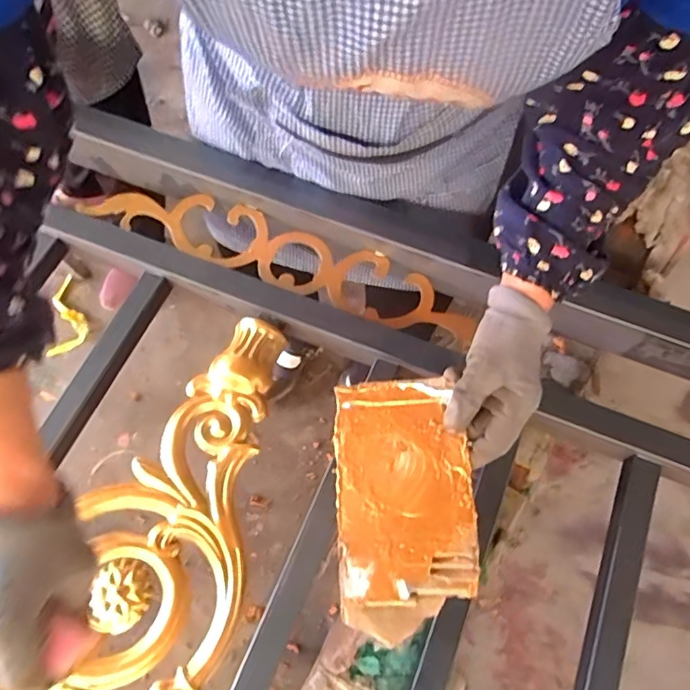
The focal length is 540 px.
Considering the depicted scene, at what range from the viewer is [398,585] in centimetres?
39.8

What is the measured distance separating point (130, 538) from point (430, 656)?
269mm

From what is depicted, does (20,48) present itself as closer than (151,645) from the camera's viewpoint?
Yes

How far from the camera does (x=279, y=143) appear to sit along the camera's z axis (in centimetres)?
54.9

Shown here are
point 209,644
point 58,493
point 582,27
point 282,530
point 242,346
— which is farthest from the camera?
point 282,530

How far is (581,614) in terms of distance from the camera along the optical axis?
1.09 metres

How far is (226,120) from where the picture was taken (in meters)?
0.58

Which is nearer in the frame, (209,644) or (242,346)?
(209,644)

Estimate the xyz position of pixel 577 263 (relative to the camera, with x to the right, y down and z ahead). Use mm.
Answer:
(187, -65, 433)

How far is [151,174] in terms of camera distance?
2.066 feet

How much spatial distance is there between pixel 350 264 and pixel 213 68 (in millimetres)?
226

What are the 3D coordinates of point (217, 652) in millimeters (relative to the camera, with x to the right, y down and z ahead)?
(-101, 245, 422)

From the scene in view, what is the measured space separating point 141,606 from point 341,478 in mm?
193

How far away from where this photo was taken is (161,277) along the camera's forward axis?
56.3 cm

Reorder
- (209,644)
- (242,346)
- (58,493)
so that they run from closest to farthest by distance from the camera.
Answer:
(58,493)
(209,644)
(242,346)

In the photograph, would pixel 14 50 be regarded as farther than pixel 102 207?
No

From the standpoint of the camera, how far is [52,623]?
320 mm

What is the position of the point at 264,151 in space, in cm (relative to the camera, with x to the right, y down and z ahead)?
(-8.2, -20.0, 57.2)

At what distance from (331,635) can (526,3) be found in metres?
0.47

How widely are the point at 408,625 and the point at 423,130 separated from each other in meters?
0.39

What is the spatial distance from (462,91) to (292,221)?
1.015ft

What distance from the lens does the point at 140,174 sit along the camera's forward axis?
0.64 meters

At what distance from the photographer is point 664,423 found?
4.495 feet
